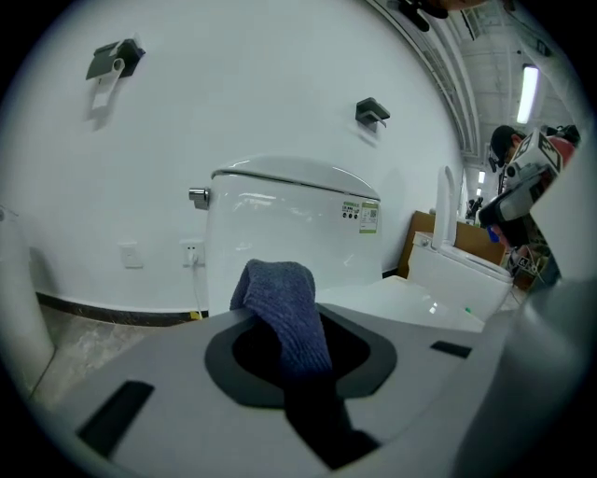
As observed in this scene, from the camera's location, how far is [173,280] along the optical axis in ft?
1.34

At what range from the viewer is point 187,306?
1.510 feet

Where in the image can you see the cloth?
(282, 307)

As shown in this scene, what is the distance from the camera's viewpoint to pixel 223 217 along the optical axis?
17.1cm

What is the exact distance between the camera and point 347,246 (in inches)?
11.54

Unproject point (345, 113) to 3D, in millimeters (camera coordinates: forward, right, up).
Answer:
(511, 215, 571)

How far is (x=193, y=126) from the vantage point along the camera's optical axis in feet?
1.00

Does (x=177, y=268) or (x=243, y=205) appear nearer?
(x=243, y=205)

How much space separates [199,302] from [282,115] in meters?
0.79

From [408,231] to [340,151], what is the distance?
1019 mm

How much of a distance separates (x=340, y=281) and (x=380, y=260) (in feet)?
0.45

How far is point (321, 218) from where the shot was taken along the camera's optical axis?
25.4cm

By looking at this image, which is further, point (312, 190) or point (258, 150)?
point (258, 150)

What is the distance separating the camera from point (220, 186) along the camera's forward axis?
6.53 inches

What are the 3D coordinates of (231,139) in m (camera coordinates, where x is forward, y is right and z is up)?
(0.373, -0.215, 0.310)

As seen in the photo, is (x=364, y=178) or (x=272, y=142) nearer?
(x=272, y=142)

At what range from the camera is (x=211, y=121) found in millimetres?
323

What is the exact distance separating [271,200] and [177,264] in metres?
0.47

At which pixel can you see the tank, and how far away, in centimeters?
[289, 228], 22.3 centimeters
